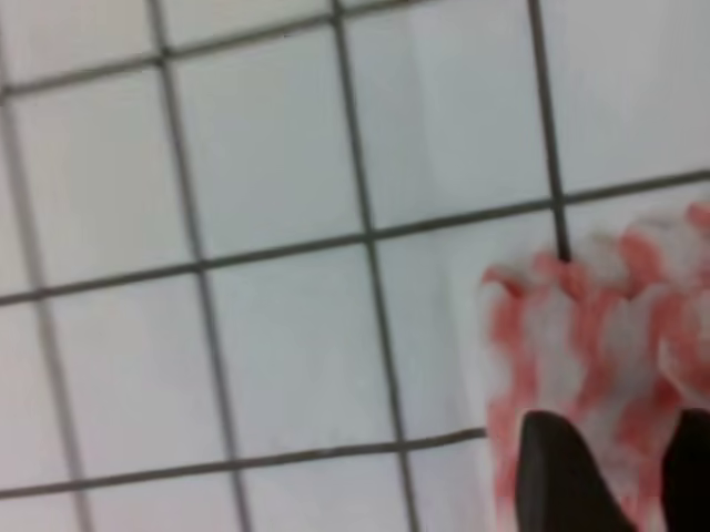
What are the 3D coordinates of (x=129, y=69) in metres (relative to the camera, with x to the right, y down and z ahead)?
(-0.045, -0.046, 0.144)

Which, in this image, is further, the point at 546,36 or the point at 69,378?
the point at 69,378

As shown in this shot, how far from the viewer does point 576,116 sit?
0.131 meters

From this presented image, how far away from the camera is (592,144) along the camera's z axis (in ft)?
0.431

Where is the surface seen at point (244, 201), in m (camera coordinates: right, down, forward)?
(-0.021, -0.018, 0.145)

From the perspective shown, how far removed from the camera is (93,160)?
15.0 cm

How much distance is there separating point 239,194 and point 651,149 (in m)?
0.083

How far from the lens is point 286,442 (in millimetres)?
155

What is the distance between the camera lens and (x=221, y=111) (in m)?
0.143

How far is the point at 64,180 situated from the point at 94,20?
3.5 centimetres

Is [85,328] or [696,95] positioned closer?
[696,95]

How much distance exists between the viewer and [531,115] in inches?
5.20

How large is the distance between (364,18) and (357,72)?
0.034ft

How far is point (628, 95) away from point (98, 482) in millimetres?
146

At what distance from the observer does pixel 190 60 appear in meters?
0.142

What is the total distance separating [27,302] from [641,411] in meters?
0.138

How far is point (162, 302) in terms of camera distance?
15.3cm

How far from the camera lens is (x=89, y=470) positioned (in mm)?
165

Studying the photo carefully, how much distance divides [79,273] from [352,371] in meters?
0.067

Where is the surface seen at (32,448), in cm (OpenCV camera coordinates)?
(-7.6, 4.0, 16.7)
